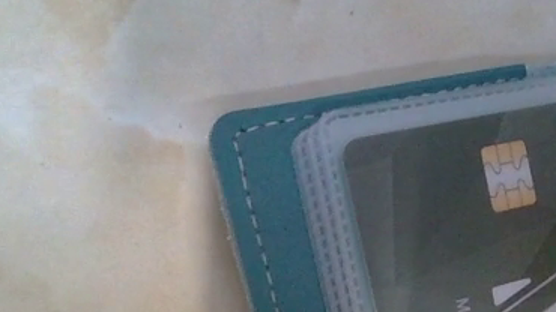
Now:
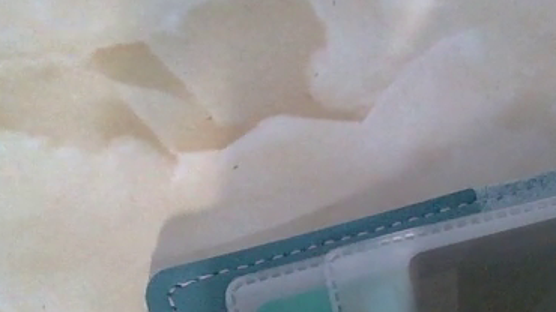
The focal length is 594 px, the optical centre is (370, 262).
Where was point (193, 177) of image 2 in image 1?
[313, 19]
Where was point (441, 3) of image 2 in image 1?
out of view
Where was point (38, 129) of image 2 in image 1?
out of view
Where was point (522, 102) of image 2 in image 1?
out of view
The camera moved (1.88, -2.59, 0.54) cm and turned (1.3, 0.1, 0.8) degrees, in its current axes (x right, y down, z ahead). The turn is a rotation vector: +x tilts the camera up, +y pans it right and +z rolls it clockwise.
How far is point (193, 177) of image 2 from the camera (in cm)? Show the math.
Match in image 1: (313, 19)
Lens distortion: small
Corrected for the turn = (313, 19) rotated by (-1.3, -0.1, -0.8) degrees = (309, 35)
Parallax in y = 35 - 177 = -142 px
Pixels from centre = 35 - 262 = -227 px
Depth = (focal length * move down - pixels from centre * move ahead) / parallax = (594 * (-2.59) - (-227) * 0.54) / (-142) = (-1538.46 - (-122.58)) / (-142) = -1415.88 / (-142) = 10.0 cm
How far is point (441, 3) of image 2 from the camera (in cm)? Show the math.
Match in image 1: out of view, so can't triangulate
Estimated depth ~ 11.8 cm
